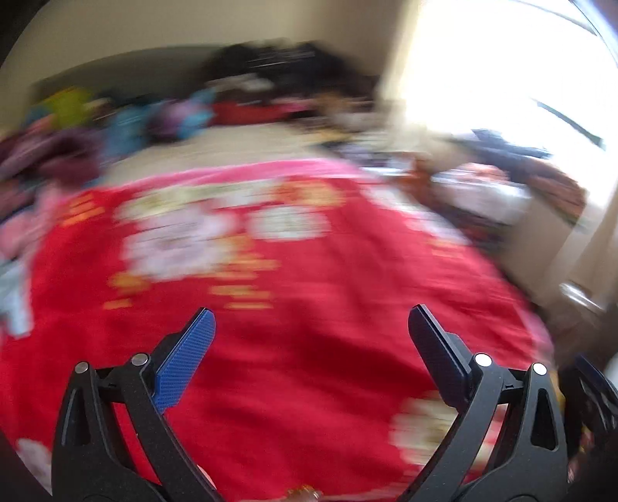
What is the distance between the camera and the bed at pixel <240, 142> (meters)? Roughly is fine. About 0.87m.
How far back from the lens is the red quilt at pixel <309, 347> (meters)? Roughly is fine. About 0.22m.
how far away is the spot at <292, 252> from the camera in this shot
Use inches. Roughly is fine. 14in, roughly.
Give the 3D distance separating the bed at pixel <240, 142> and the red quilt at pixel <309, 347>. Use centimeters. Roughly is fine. roughly 87cm
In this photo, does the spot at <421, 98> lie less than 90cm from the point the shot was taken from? no
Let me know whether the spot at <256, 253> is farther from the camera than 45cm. no
